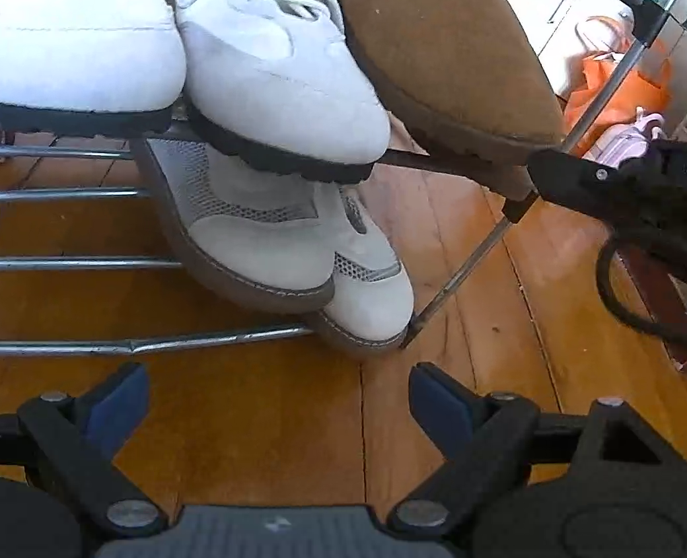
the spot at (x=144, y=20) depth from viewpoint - 15 centimeters
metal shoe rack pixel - (x=26, y=264)
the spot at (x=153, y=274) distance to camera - 39 centimeters
